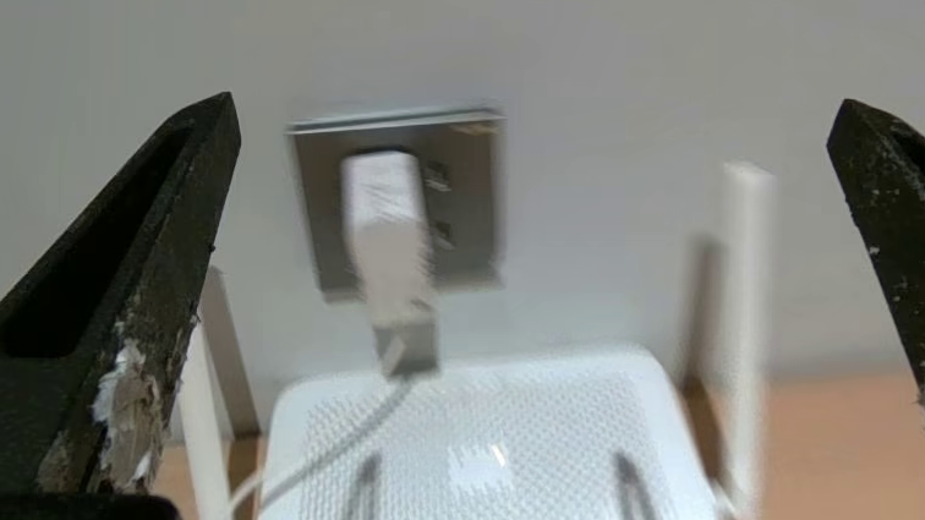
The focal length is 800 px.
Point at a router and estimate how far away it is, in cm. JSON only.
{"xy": [480, 450], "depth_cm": 41.0}
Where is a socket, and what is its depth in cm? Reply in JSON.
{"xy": [470, 193], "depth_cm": 38.4}
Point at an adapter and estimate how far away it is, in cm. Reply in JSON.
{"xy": [386, 230], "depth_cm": 34.0}
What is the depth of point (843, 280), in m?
0.451
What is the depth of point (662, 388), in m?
0.424
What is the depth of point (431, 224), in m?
0.389
